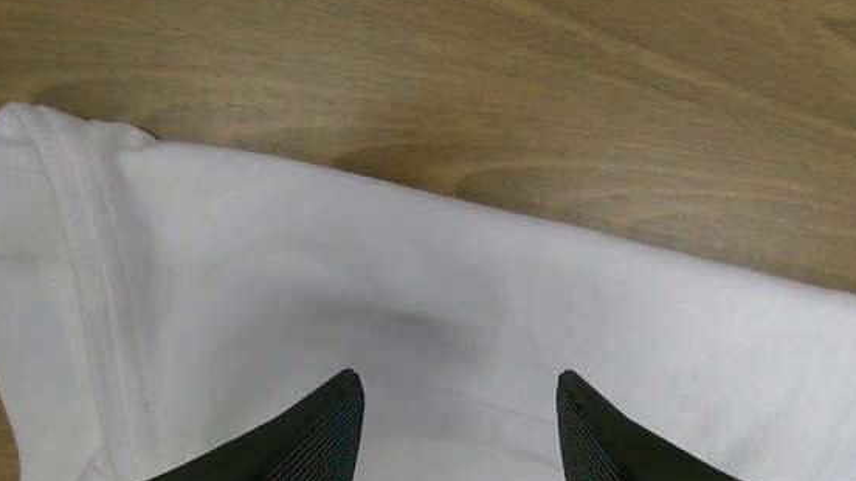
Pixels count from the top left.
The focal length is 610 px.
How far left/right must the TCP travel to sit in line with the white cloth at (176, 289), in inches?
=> left by 3.2 inches
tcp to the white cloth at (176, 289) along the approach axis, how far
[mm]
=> 33 millimeters
